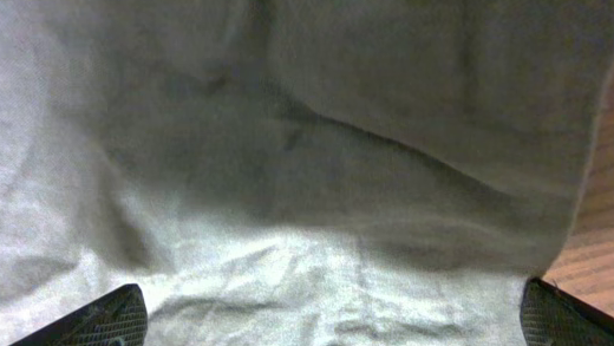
Find the distance between the spot at (241,191) and the camera.
A) 5 centimeters
B) 11 centimeters
B)

camera to the spot at (502,224) distance pls
A) 10 centimeters
B) 6 centimeters
A)

Is the camera closer to the spot at (49,209) than to the spot at (471,137)?
A) No
B) Yes
A)

What distance is the spot at (300,158) from the camera at?
A) 5 centimeters
B) 10 centimeters
B)

Which sits in front relative to the camera, the spot at (235,309) or the spot at (257,116)?
A) the spot at (235,309)
B) the spot at (257,116)
B)

